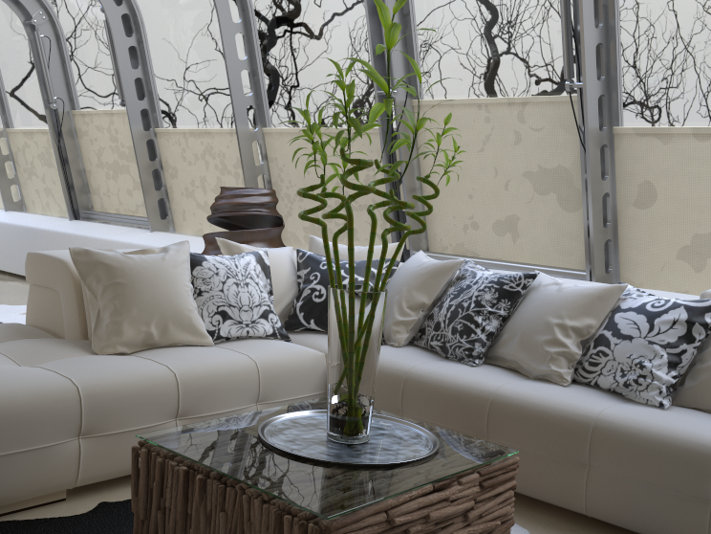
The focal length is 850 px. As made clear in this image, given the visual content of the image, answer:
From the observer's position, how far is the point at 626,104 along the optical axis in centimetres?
508

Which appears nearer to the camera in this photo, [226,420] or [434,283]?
[226,420]

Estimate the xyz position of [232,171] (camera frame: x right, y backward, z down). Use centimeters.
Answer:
(-110, -753, -85)

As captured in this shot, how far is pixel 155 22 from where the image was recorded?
7708 millimetres

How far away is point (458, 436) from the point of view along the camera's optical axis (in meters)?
3.04

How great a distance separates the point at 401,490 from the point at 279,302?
225 cm

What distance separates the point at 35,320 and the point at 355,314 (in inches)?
88.8

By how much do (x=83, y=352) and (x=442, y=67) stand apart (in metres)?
3.28

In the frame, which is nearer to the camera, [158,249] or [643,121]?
[158,249]

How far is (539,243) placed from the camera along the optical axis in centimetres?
569

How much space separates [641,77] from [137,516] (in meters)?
3.75

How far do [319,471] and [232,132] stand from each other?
522 centimetres

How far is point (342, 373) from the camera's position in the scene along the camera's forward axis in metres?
2.83

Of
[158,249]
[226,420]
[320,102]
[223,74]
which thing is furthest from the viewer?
[223,74]

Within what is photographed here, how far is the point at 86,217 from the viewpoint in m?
9.31

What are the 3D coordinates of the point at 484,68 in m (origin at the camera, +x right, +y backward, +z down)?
(0.85, -5.62, -1.31)

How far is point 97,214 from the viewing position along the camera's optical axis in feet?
29.9

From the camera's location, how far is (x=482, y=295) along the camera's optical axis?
13.5 ft

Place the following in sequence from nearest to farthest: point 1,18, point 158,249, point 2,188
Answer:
point 158,249, point 1,18, point 2,188

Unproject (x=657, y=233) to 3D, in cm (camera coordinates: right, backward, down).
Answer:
(179, -513, -20)

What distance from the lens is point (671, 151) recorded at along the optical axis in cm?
492

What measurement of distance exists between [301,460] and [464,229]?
3.64m

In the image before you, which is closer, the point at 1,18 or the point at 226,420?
the point at 226,420
